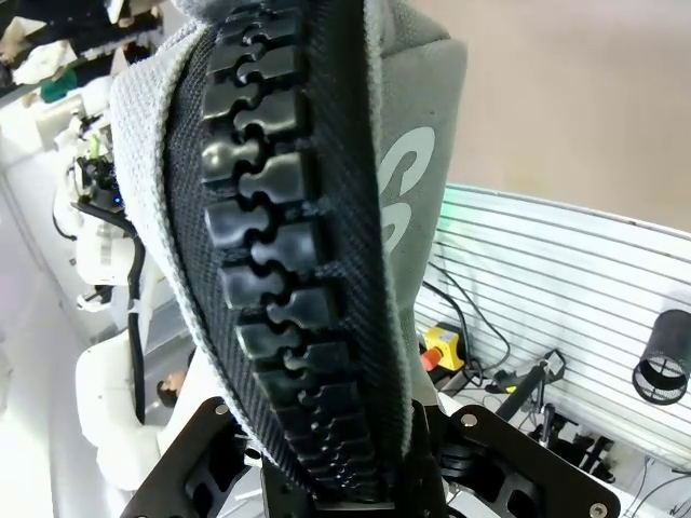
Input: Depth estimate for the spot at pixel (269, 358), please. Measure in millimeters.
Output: 61 millimetres
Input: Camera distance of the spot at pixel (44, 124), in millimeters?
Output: 3684 millimetres
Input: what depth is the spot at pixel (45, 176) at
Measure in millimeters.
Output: 3868 millimetres
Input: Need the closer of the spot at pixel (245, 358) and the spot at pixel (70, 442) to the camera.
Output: The spot at pixel (245, 358)
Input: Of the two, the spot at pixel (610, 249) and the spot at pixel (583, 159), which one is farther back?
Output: The spot at pixel (610, 249)
